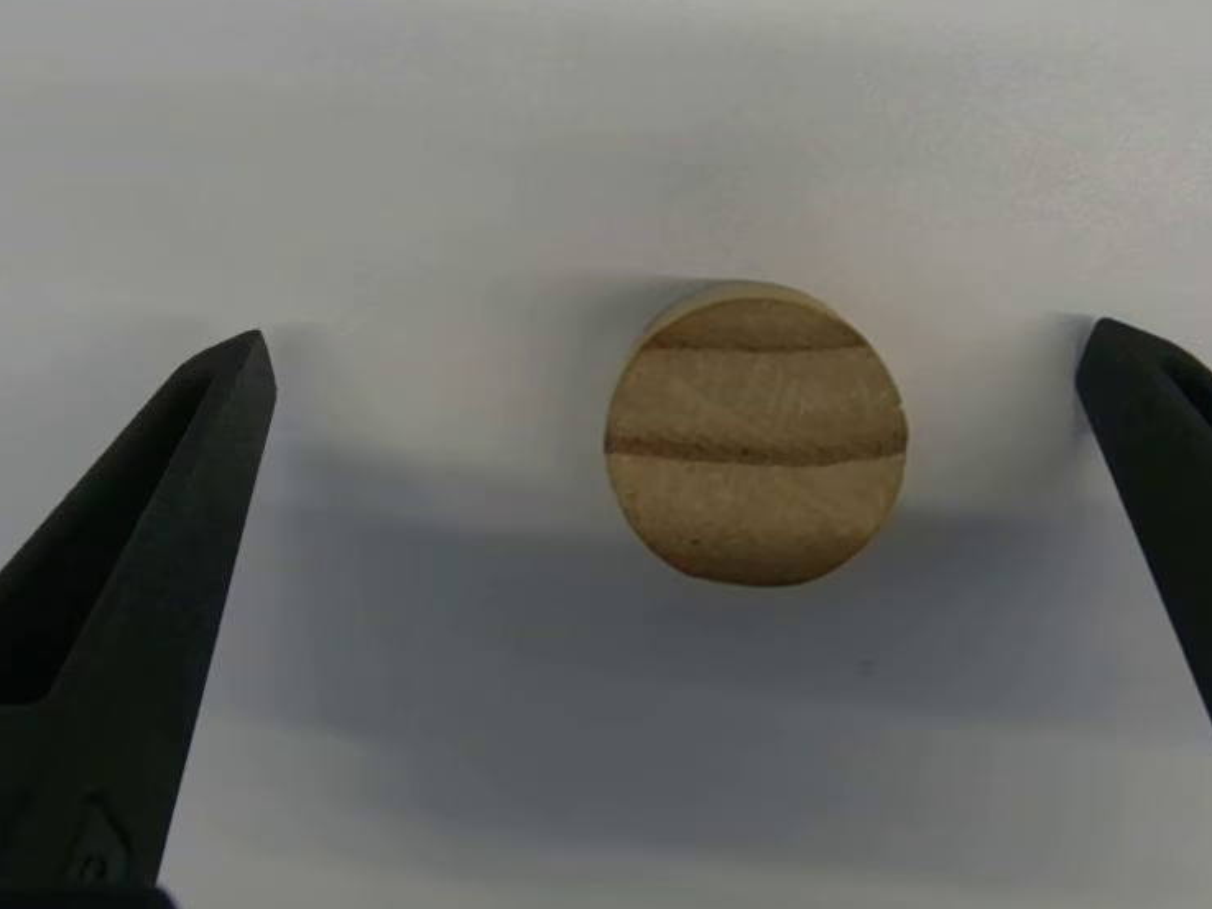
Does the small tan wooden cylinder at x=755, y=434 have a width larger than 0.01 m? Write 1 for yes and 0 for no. 1
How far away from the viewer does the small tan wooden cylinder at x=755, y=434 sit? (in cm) 11.1 cm
